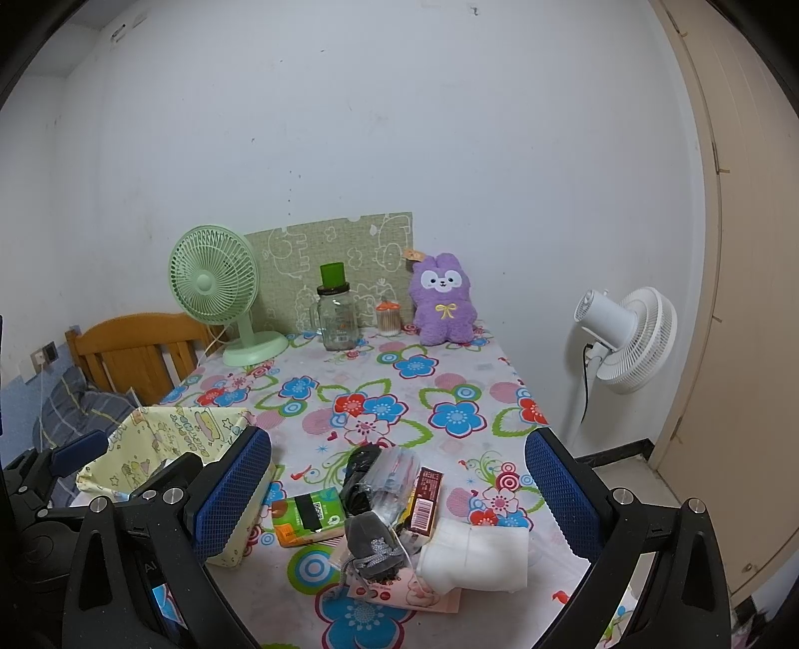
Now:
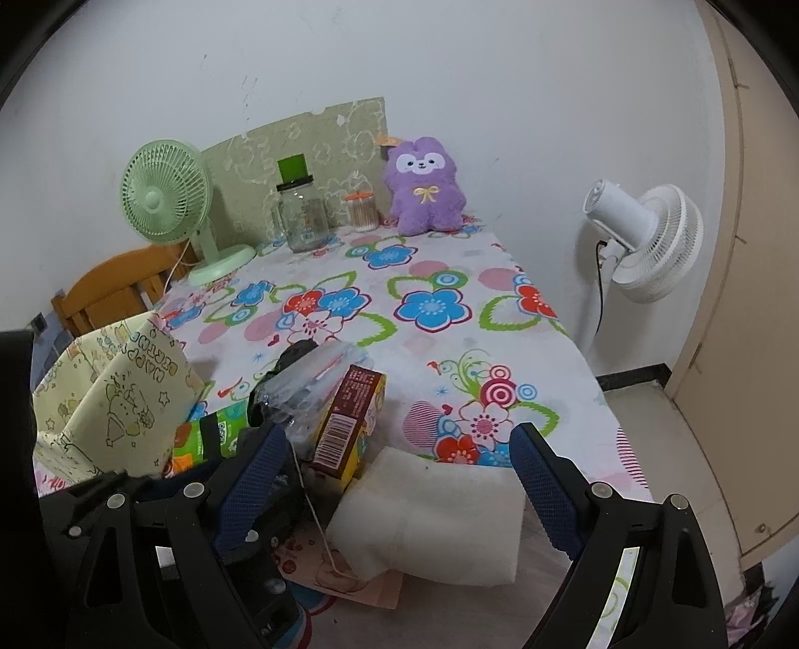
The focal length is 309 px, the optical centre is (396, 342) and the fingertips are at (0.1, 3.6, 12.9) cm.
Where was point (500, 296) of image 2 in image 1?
[507, 408]
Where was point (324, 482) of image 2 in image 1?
[415, 539]
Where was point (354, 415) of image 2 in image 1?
[431, 499]
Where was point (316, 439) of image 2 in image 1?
[410, 514]
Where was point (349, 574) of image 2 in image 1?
[429, 594]
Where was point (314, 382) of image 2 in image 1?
[392, 475]
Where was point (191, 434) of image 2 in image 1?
[288, 509]
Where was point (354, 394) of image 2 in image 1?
[429, 486]
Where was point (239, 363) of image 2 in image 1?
[305, 452]
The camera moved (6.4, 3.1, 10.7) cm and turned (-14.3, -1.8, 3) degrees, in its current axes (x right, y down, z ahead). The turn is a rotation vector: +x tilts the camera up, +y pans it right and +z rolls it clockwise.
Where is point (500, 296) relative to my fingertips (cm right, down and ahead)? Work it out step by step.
Same point in image 1: (507, 408)
Lens distortion: too large to triangulate
Depth by eye ≈ 32.4 cm
Right of the camera ≈ 11.4 cm
Down from the camera ≈ -5.1 cm
Offset = (right, down, depth) − fingertips = (11.4, -5.1, 32.4) − (0.1, 3.6, 12.9) = (11.3, -8.7, 19.5) cm
If I closed now, would that point be between the fingertips? no
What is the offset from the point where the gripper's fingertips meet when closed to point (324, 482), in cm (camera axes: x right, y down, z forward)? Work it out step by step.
Same point in image 1: (415, 539)
Lens distortion: too large to triangulate
Depth by eye ≈ 13.6 cm
Right of the camera ≈ -3.5 cm
Down from the camera ≈ 6.8 cm
Offset = (right, down, depth) − fingertips = (-3.5, 6.8, 13.6) − (0.1, 3.6, 12.9) = (-3.6, 3.2, 0.7) cm
If I closed now, would that point be between the fingertips? no
